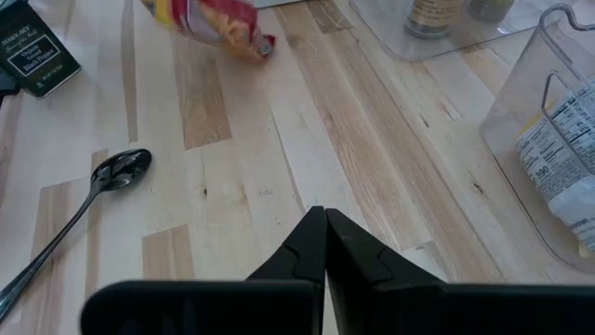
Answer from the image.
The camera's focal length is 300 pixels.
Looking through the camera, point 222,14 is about 27 cm away.
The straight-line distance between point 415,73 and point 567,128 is 15 cm.
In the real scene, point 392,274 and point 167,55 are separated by 37 cm, point to point.
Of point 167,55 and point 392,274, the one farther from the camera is point 167,55.
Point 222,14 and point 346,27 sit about 16 cm from each other.
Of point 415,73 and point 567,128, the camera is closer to point 567,128.
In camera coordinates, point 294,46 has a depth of 35 cm.
